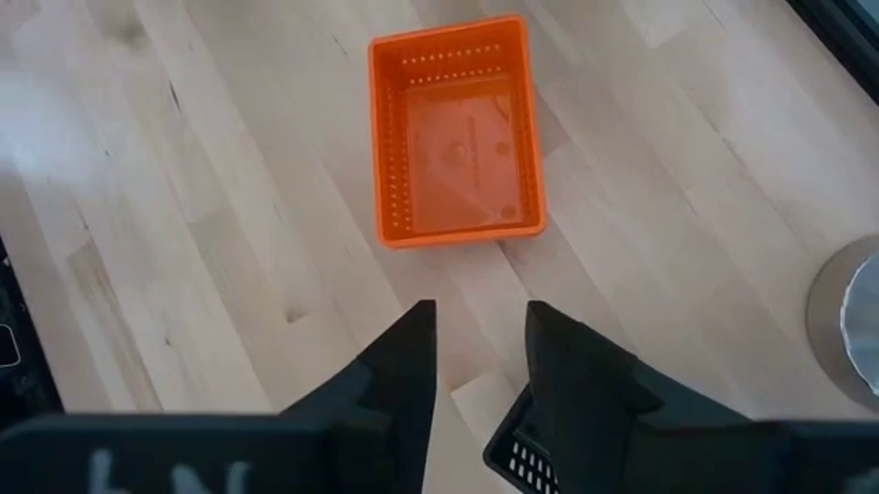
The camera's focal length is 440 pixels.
What's the planar correction from the current tool axis to the black basket at 514,454? No need to be exact. Write numbers in words.
Right: five centimetres / down: twenty-one centimetres.
The black basket at 514,454: still ahead of the fingertips after they advance 20 centimetres in the direction they face? Write 1 for yes and 0 for no.
0
Along the direction of approach, how far does the orange basket at 456,150 lie ahead of the tips? No need to be exact. Write numbers in words.
Twenty-six centimetres.
